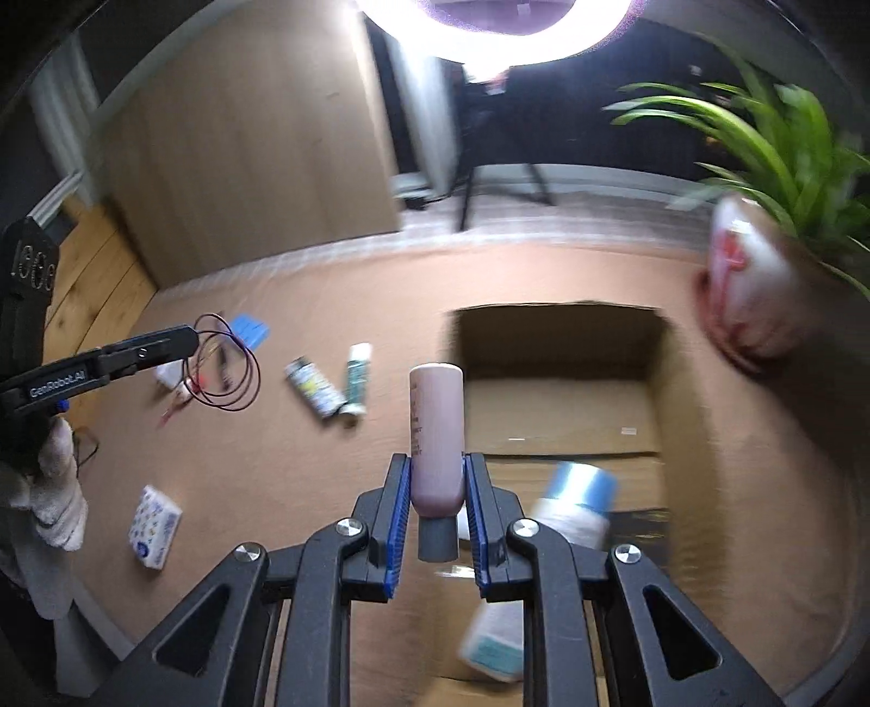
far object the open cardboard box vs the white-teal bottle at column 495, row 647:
The open cardboard box
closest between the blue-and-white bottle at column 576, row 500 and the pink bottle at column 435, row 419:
The pink bottle
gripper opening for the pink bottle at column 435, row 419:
2 cm
